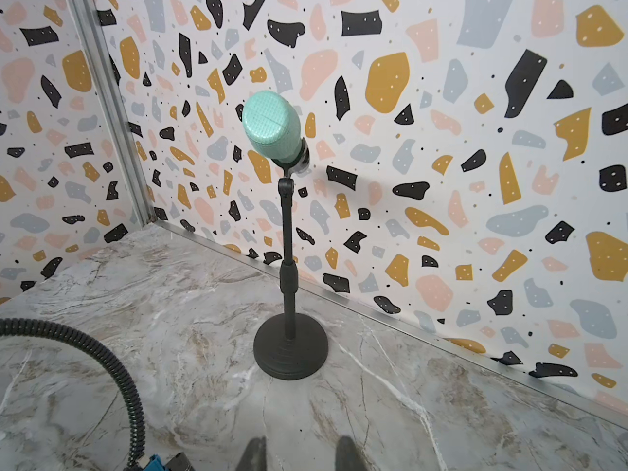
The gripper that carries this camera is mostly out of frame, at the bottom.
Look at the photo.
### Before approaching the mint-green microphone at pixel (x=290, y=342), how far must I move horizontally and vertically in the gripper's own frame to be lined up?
0.8 inches to the left, 8.8 inches down

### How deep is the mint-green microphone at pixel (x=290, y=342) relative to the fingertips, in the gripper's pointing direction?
13.0 inches

